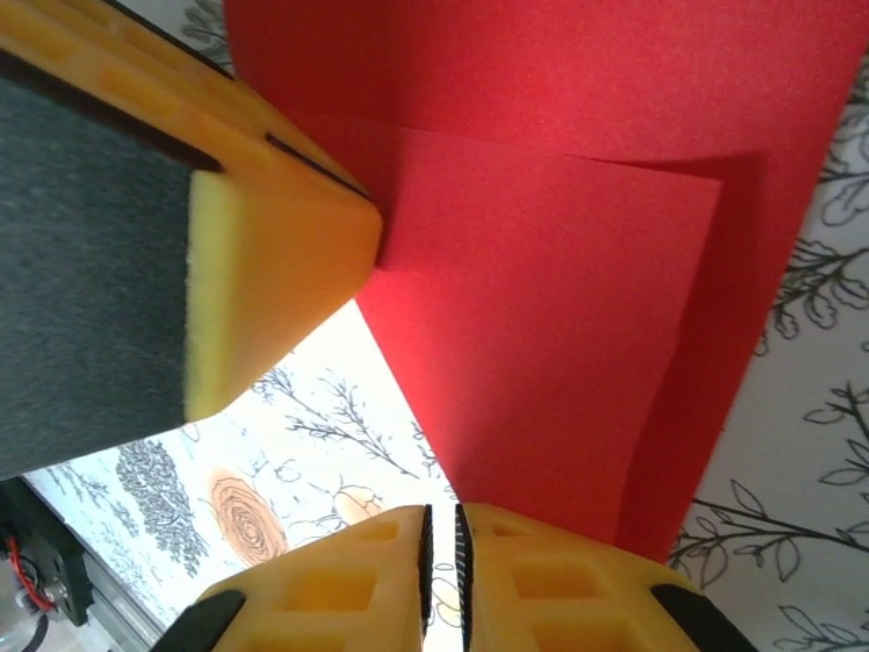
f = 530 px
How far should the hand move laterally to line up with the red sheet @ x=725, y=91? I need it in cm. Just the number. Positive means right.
+3.1
